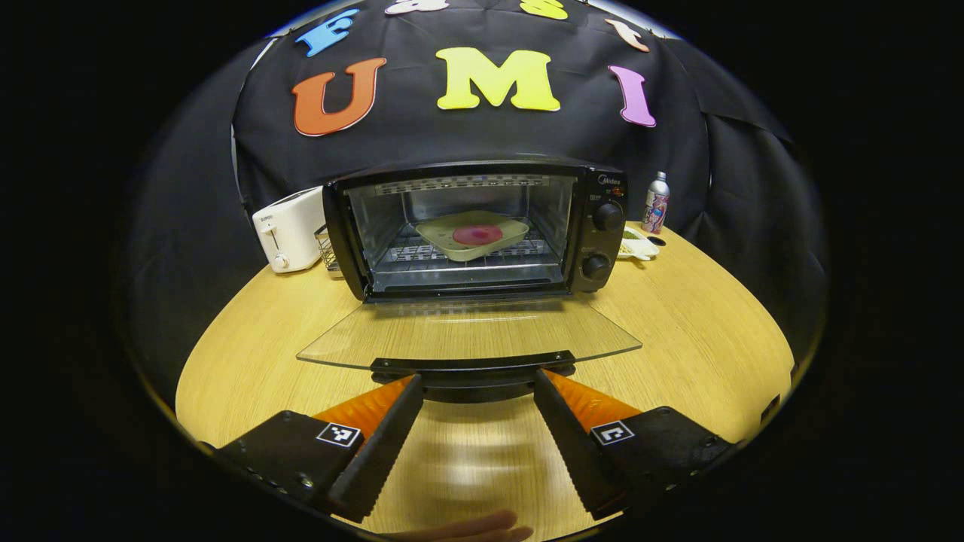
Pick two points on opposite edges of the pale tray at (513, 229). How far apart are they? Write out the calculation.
Actual size ≈ 15.2 cm
Edges: (429, 243), (528, 225)
Size in pixels = √((528 − 429)² + (243 − 225)²) = 101 px
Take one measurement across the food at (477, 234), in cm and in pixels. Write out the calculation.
Actual size ≈ 7.3 cm
Edges: (452, 237), (502, 233)
Size in pixels = √((502 − 452)² + (237 − 233)²) = 50 px
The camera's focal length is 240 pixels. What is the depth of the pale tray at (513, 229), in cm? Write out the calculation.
Depth = focal length × actual size / size in pixels = 240 × 15.2 / 101 = 36.1 cm
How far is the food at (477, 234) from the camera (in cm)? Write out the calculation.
Depth = focal length × actual size / size in pixels = 240 × 7.3 / 50 = 35.0 cm
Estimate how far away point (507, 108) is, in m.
0.508
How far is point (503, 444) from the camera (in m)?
0.152
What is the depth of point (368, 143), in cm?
51.2
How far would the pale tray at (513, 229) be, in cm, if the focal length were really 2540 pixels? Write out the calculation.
Depth = focal length × actual size / size in pixels = 2540 × 15.2 / 101 = 382.3 cm
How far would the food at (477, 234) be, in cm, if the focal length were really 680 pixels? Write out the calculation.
Depth = focal length × actual size / size in pixels = 680 × 7.3 / 50 = 99.3 cm
